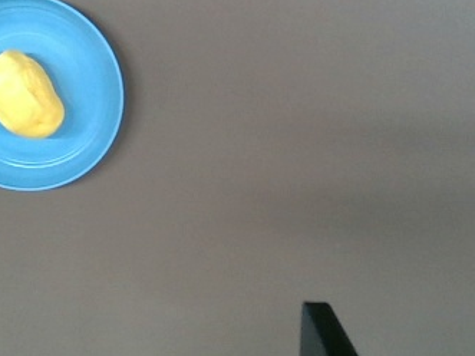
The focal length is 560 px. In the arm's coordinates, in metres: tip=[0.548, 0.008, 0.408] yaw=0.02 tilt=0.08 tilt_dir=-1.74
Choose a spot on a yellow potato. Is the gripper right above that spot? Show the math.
Yellow potato: pixel (22, 95)
Spot straight below the gripper: (171, 92)
Gap right in the picture ≈ -0.138 m
Gap up in the picture ≈ 0.007 m
Picture right, in the arm's axes = (cos(yaw), sin(yaw)) = (cos(0.02), sin(0.02)) = (1.000, 0.020)
Picture up, in the arm's axes = (-sin(yaw), cos(yaw)) = (-0.020, 1.000)
Move = gap right × picture right + gap up × picture up = -0.138 × (1.000, 0.020) + 0.007 × (-0.020, 1.000) = (-0.138, 0.004) m
Target = tip + move = (0.548, 0.008) + (-0.138, 0.004) = (0.410, 0.012) m
Length of the move = √((-0.138)² + 0.004²) = 0.138 m
Lined up (within 0.02 m)? 0.138 ≥ 0.02, so no
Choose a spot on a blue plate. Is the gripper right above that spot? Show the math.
Blue plate: pixel (35, 23)
Spot straight below the gripper: (171, 92)
Gap right in the picture ≈ -0.133 m
Gap up in the picture ≈ 0.071 m
Picture right, in the arm's axes = (cos(yaw), sin(yaw)) = (cos(0.02), sin(0.02)) = (1.000, 0.020)
Picture up, in the arm's axes = (-sin(yaw), cos(yaw)) = (-0.020, 1.000)
Move = gap right × picture right + gap up × picture up = -0.133 × (1.000, 0.020) + 0.071 × (-0.020, 1.000) = (-0.134, 0.068) m
Target = tip + move = (0.548, 0.008) + (-0.134, 0.068) = (0.414, 0.076) m
Length of the move = √((-0.134)² + 0.068²) = 0.150 m
Lined up (within 0.02 m)? 0.150 ≥ 0.02, so no
